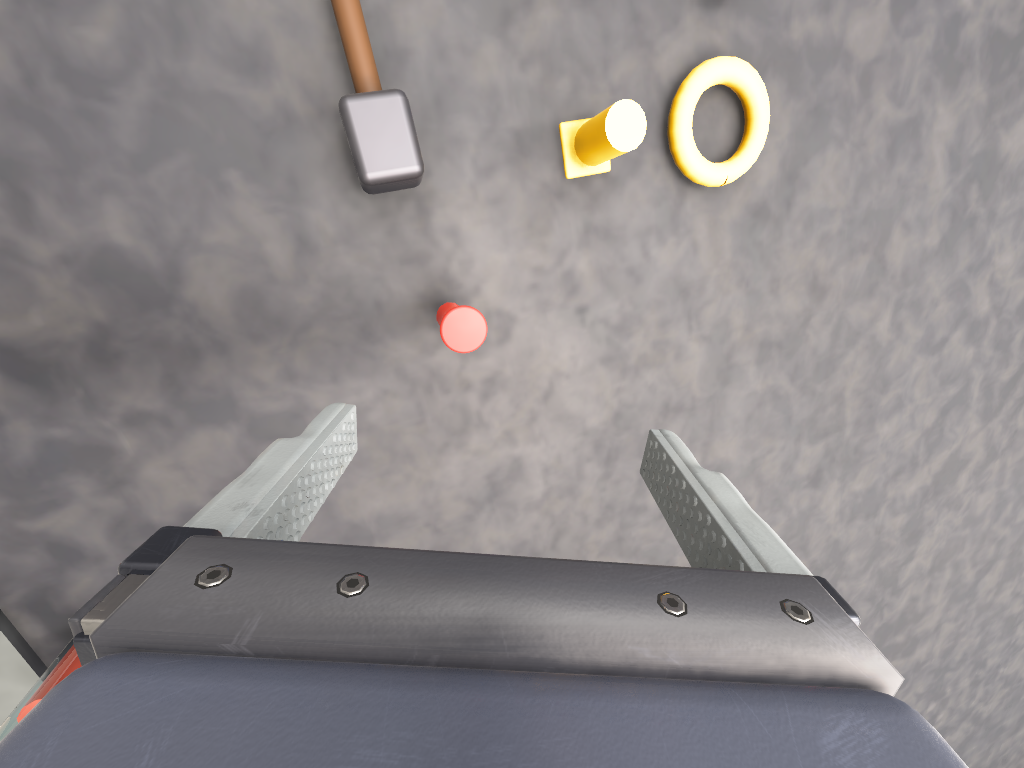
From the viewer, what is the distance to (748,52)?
409 millimetres

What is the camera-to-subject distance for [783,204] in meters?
0.468

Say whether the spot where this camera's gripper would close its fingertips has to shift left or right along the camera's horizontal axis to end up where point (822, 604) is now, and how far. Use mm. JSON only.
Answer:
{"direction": "right", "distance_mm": 55}

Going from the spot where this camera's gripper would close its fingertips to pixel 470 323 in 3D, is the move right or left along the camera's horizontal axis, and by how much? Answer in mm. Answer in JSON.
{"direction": "left", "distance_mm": 28}

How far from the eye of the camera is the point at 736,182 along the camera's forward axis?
1.459 feet

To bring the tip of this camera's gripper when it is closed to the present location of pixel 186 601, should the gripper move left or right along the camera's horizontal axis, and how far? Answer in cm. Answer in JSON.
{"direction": "left", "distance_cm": 4.3}

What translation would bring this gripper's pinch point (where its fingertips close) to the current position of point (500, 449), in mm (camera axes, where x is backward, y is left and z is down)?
(-295, 9, 50)

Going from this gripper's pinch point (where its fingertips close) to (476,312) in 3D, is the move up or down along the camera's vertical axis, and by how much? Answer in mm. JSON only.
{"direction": "up", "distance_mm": 75}

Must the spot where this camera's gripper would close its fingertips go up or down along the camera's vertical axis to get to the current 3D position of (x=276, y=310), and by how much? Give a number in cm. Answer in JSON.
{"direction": "up", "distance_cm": 8.5}

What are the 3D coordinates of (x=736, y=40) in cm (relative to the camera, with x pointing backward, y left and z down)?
(-40.2, -21.5, -32.9)

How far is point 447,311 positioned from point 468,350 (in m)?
0.042

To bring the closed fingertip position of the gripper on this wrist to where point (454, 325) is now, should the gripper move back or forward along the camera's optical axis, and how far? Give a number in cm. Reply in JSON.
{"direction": "forward", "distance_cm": 14.8}

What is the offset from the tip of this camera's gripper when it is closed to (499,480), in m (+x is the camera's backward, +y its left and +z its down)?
(-0.306, 0.011, 0.086)

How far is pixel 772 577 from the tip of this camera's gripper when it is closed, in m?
0.102

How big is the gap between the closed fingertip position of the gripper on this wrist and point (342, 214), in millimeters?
288

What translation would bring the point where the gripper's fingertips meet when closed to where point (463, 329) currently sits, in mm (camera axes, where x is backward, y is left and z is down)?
(-150, 33, -62)

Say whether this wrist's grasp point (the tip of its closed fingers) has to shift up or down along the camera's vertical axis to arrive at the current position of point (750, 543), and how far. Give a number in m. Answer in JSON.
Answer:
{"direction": "down", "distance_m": 0.017}

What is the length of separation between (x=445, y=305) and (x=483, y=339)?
69mm

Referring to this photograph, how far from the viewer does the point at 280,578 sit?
0.064 metres

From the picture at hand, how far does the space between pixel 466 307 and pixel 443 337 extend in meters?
0.028
